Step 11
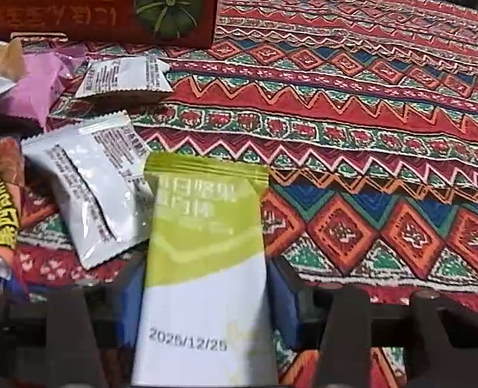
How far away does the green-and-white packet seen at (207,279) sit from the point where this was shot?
Around 12.7 cm.

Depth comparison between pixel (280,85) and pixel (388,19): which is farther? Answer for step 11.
Pixel (388,19).

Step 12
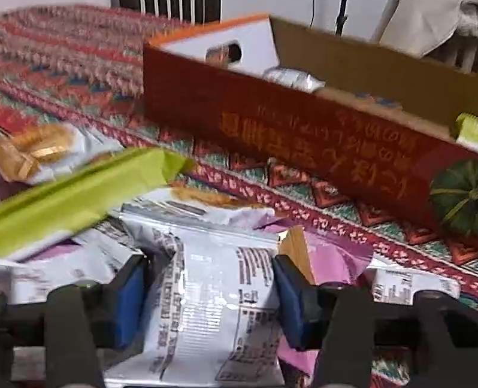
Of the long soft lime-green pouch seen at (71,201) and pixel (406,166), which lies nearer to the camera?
The long soft lime-green pouch seen at (71,201).

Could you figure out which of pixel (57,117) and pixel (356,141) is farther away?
Pixel (57,117).

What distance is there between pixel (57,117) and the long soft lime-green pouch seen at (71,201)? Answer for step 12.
Around 19.4 cm.

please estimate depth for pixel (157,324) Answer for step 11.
Around 11.3 cm.

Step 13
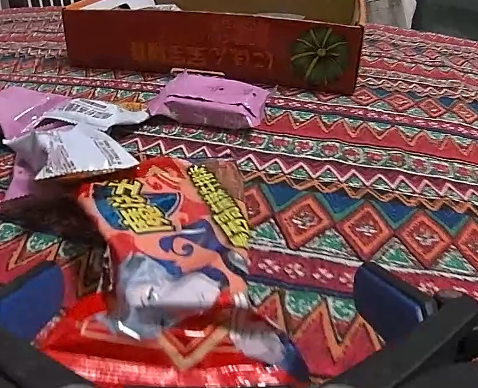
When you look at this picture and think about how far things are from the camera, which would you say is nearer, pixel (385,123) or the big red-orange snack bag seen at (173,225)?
The big red-orange snack bag seen at (173,225).

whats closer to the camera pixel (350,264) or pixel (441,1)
Pixel (350,264).

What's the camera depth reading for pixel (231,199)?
Around 22.7 cm.

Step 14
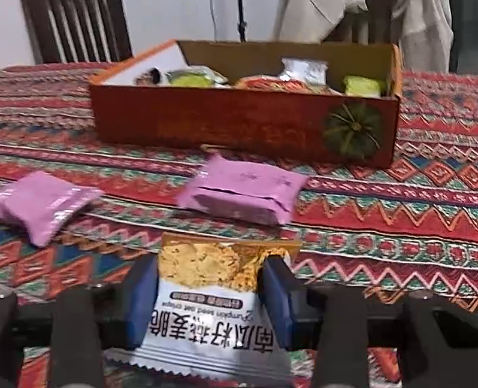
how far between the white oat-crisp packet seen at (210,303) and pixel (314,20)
Around 126.7 cm.

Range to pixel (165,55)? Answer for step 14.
Around 60.2 cm.

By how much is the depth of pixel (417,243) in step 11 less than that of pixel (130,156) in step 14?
25.7 cm.

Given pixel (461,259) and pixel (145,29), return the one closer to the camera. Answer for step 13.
Pixel (461,259).

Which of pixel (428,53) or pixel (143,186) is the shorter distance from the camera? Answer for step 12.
Pixel (143,186).

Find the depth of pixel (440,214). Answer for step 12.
Around 28.2 cm.

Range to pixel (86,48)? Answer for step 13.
Around 45.4 cm.

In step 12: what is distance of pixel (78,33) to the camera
Around 62.1 cm.

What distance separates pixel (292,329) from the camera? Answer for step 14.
Around 9.7 cm.

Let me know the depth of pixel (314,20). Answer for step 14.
Around 124.7 cm.

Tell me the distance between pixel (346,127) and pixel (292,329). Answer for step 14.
Around 31.4 cm.

